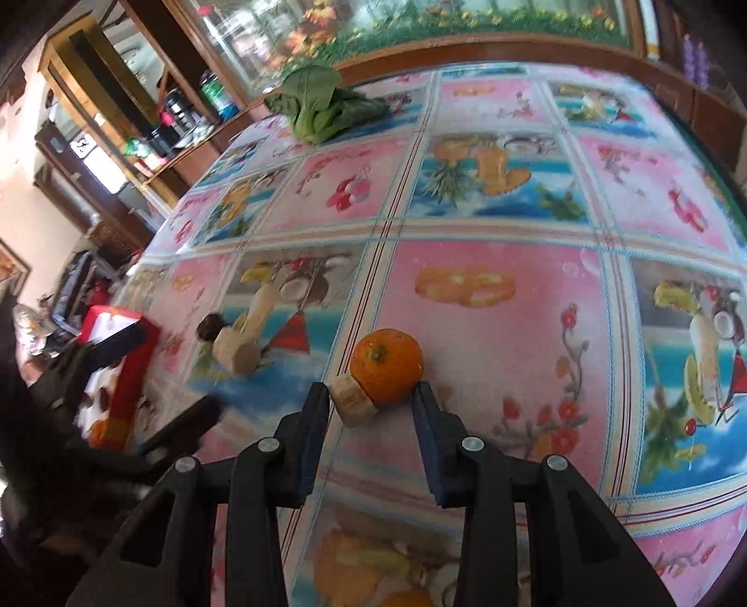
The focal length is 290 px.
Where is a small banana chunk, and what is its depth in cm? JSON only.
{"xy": [355, 403], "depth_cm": 11.0}
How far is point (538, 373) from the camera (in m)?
0.109
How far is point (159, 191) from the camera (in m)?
1.499
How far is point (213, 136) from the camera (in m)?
1.053
